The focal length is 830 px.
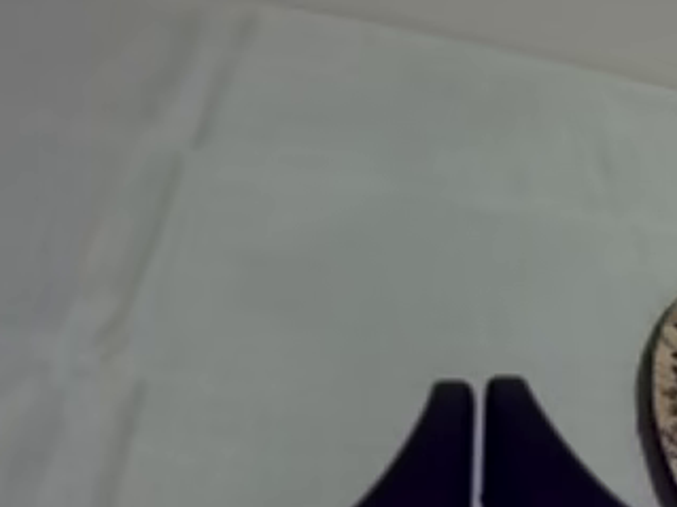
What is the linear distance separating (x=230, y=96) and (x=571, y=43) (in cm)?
30.8

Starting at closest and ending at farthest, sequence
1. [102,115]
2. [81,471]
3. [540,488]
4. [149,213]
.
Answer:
[540,488] → [81,471] → [149,213] → [102,115]

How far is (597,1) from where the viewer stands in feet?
2.11

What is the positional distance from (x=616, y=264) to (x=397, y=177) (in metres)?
0.14

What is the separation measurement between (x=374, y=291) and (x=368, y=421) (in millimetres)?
85

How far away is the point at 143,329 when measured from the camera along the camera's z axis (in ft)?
1.23

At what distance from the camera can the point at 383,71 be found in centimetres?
60.8

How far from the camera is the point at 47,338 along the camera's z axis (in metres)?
0.36

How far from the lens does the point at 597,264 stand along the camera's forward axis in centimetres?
46.7

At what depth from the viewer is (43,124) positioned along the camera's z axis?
1.585 feet

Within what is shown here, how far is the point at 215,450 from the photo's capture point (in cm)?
32.8

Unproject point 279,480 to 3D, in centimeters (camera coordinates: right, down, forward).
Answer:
(-2.5, 9.1, 32.2)

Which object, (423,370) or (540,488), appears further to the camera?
(423,370)

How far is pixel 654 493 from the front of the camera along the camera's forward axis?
34.3 cm

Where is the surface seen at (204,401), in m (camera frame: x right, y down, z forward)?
(-0.058, 0.064, 0.348)

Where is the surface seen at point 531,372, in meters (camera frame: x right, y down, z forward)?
(0.094, 0.059, 0.393)

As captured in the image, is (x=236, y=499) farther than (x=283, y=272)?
No

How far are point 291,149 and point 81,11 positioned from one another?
0.23 m

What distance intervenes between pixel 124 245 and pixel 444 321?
169mm

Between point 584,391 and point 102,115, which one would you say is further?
point 102,115

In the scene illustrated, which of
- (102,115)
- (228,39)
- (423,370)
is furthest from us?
(228,39)

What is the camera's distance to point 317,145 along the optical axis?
514mm

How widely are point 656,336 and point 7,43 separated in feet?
1.56
